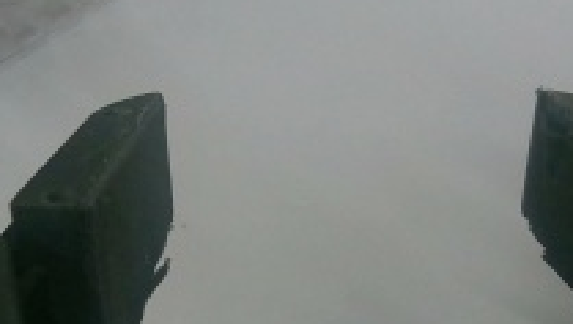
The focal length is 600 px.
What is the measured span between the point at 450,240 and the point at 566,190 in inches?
4.91

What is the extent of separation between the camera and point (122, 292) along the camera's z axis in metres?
0.080

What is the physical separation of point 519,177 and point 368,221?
62 millimetres

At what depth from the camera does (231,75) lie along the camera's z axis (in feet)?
0.938

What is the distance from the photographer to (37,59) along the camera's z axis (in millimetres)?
309

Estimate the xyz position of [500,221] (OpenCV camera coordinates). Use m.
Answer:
(0.078, 0.021, 0.216)

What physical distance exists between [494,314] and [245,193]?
0.332 ft

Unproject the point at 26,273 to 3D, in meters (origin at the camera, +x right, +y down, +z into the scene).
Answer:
(-0.031, 0.013, 0.072)

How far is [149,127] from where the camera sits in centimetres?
9.1

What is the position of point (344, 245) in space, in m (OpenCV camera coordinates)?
(0.021, 0.030, 0.215)

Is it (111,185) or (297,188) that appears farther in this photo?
(297,188)

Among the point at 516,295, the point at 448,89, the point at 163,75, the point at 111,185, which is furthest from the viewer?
the point at 163,75

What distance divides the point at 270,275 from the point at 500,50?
0.159m

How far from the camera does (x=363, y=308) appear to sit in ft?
0.650

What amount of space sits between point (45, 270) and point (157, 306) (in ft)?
0.456

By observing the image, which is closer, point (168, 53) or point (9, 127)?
point (9, 127)

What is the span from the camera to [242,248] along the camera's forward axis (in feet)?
0.718

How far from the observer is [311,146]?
249 mm

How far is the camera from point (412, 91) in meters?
0.266

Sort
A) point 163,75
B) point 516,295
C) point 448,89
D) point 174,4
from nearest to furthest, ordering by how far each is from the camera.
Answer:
point 516,295 < point 448,89 < point 163,75 < point 174,4

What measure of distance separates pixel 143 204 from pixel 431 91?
20.0 cm

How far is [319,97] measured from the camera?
0.270 metres
